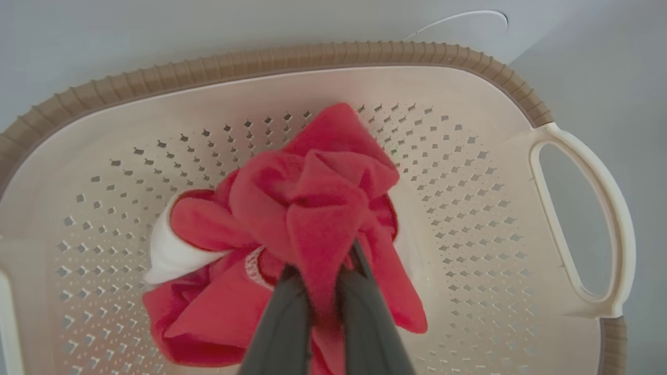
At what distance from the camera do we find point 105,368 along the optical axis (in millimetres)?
196

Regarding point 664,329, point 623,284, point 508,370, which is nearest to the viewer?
point 623,284

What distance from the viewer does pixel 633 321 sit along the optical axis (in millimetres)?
354

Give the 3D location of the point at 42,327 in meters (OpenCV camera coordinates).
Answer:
(-0.154, 0.074, 0.163)

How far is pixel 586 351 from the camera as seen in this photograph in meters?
0.168

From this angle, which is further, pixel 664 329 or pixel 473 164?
pixel 664 329

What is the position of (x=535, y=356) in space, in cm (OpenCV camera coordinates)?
(12.3, 10.3, 19.2)

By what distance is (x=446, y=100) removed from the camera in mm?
181

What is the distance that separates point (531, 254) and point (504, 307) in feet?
0.150

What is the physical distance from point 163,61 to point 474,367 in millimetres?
268

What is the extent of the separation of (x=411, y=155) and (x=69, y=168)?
8.08 inches

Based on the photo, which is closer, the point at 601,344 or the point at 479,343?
the point at 601,344

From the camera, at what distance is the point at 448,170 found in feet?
0.742

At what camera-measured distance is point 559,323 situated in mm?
181

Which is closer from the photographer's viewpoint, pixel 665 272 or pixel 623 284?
pixel 623 284

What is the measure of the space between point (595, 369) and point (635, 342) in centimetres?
29.0

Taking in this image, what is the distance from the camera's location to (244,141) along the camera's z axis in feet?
0.598

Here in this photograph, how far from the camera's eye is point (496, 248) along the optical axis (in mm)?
215

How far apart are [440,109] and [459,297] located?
152 mm

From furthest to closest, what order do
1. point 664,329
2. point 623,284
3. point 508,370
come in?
point 664,329 → point 508,370 → point 623,284

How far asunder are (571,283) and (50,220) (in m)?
0.282

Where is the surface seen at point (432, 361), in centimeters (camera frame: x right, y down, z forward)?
(7.8, 13.8, 25.3)

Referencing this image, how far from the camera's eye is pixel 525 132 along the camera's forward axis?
0.173m
